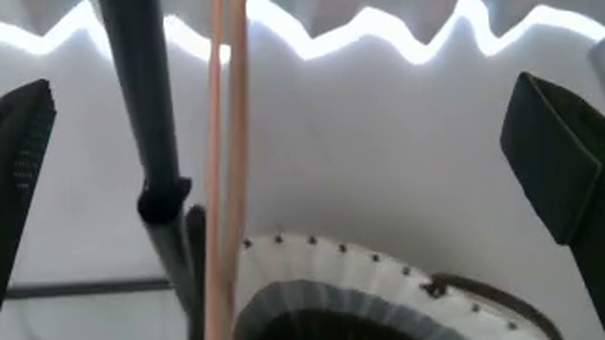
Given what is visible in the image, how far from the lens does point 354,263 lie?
704 millimetres

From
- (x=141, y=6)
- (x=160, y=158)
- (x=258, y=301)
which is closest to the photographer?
(x=141, y=6)

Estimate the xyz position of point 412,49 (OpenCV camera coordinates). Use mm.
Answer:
(225, -253, 1277)

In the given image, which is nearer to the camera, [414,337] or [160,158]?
[160,158]

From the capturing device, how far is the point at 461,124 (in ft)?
4.10

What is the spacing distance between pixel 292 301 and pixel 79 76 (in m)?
0.63

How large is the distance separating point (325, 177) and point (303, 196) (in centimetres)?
5.9

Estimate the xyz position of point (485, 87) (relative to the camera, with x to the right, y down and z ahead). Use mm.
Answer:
(372, -173, 1282)

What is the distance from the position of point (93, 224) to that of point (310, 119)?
457 mm

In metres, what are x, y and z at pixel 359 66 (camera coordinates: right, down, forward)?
(0.114, -0.214, 1.248)

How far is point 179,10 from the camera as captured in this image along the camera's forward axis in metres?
1.08

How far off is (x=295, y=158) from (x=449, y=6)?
42.4 centimetres

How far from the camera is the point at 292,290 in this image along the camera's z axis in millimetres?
792

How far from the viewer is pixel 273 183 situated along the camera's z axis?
1.15m

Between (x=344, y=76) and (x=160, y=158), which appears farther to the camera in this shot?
(x=344, y=76)

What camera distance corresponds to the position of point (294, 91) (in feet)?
3.94

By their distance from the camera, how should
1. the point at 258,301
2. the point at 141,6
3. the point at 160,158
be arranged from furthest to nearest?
the point at 258,301 > the point at 160,158 > the point at 141,6

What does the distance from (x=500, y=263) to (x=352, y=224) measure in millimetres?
286

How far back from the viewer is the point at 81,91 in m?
1.12

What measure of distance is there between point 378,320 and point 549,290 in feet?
1.61

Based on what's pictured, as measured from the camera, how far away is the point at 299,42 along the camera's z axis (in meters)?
1.23

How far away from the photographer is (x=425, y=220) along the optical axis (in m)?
1.19

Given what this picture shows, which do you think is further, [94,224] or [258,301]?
[94,224]
